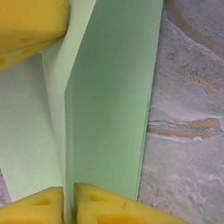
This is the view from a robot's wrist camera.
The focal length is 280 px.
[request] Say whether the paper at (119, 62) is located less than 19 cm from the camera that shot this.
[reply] yep
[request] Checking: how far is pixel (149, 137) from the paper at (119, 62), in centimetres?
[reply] about 2.9 cm
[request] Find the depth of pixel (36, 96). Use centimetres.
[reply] about 11.5 cm
